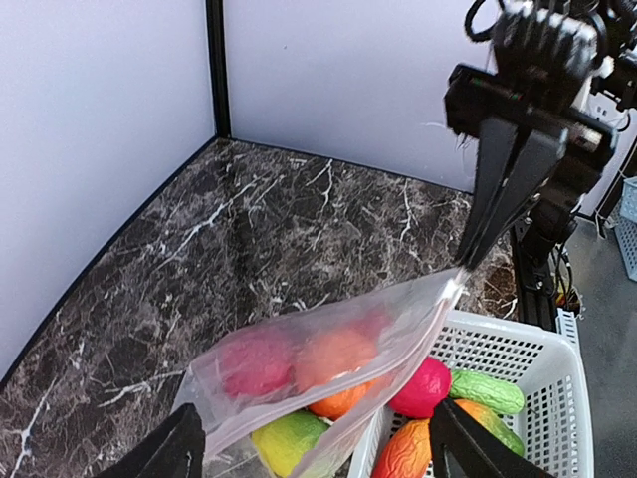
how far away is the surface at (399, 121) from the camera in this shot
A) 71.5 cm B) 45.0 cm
A
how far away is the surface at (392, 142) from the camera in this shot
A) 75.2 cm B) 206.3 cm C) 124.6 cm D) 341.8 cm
A
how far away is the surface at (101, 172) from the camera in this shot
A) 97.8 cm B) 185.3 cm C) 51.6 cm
C
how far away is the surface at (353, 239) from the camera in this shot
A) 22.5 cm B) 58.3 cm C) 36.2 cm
B
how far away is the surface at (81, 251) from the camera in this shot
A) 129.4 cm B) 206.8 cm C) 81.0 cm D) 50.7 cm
D
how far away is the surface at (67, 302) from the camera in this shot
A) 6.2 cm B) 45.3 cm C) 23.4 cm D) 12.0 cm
B
